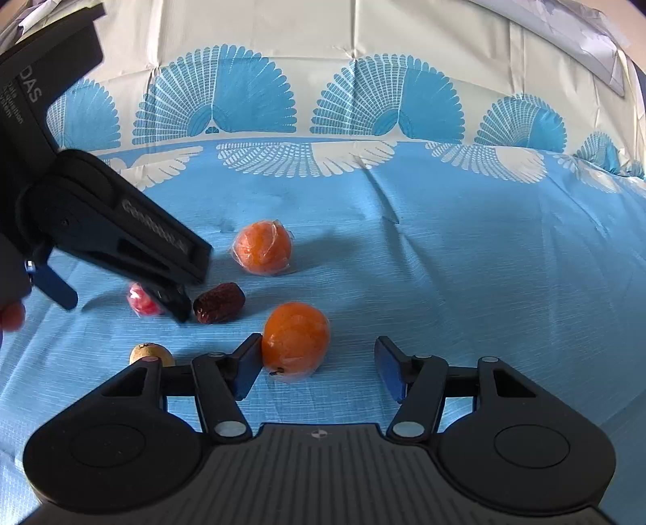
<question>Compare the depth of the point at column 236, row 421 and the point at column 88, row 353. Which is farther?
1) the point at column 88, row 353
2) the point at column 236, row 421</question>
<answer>1) the point at column 88, row 353</answer>
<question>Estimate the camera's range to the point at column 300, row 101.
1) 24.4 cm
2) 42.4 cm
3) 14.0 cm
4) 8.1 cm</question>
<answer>2) 42.4 cm</answer>
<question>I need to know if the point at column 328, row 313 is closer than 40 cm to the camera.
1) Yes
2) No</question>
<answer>1) Yes</answer>
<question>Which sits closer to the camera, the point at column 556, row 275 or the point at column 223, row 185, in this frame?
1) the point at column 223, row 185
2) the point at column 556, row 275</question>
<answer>2) the point at column 556, row 275</answer>
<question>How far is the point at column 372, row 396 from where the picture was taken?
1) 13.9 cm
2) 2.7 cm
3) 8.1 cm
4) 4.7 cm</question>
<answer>1) 13.9 cm</answer>
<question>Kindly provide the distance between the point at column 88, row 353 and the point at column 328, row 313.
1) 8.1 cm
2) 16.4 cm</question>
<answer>2) 16.4 cm</answer>
